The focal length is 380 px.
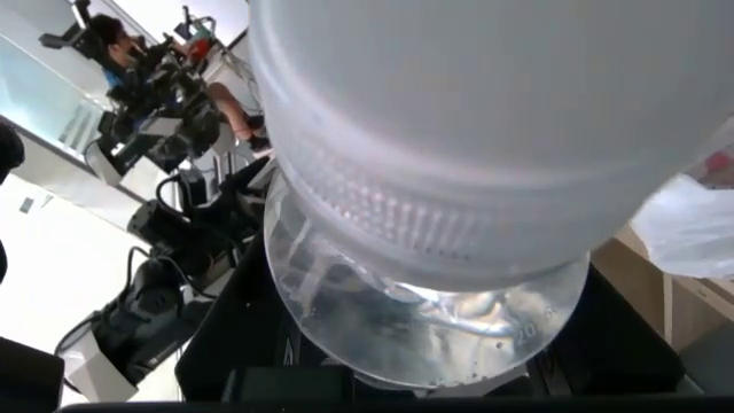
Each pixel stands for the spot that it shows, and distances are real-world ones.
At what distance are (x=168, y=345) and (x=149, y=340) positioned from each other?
2.9 centimetres

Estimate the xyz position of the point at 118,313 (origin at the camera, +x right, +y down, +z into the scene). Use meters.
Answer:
(-0.372, 0.165, 0.559)

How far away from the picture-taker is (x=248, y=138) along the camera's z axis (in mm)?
2982

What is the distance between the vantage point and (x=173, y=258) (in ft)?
1.83

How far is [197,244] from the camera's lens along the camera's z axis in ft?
1.87

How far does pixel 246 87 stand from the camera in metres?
2.90

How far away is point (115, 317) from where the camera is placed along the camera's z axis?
55.9 cm

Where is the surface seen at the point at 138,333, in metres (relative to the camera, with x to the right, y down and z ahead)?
(-0.350, 0.199, 0.570)

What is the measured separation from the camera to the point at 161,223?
53.4 centimetres

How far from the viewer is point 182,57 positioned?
2795 millimetres

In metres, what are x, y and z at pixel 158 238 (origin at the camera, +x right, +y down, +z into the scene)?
(-0.298, 0.048, 0.536)

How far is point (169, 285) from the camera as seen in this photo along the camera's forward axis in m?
0.56

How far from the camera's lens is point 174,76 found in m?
1.83
